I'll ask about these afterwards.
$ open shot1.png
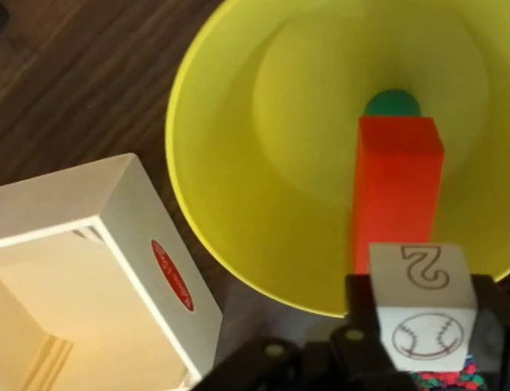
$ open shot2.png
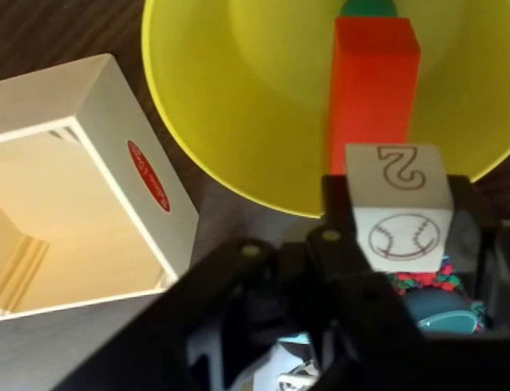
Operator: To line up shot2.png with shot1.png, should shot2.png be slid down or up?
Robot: Down
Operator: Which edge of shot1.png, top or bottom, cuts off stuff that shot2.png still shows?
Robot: Bottom
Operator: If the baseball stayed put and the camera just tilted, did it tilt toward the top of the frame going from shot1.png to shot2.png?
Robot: No
